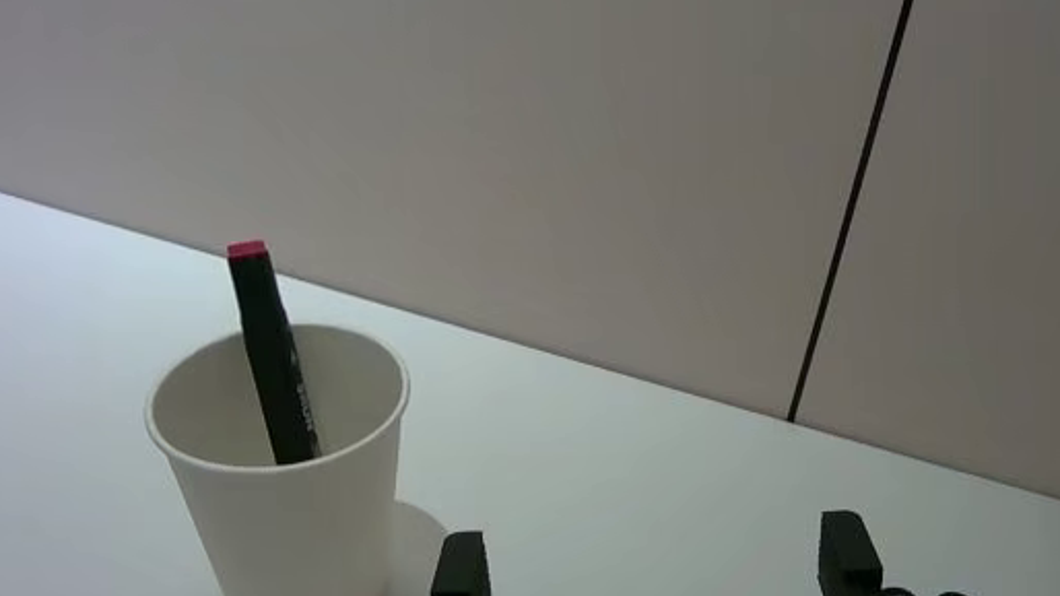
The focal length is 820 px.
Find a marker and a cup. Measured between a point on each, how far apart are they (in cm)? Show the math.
Marker: pixel (271, 347), depth ≈ 31.3 cm
Cup: pixel (293, 535), depth ≈ 28.0 cm
Gap across the image ≈ 6.7 cm
Depth gap = 31.3 − 28.0 = 3.3 cm
Straight-line distance = √(gap across the image² + depth gap²) = √(6.7² + 3.3²) = 7.5 cm
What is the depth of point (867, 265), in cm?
43.6
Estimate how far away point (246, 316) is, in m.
0.31
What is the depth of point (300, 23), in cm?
47.1
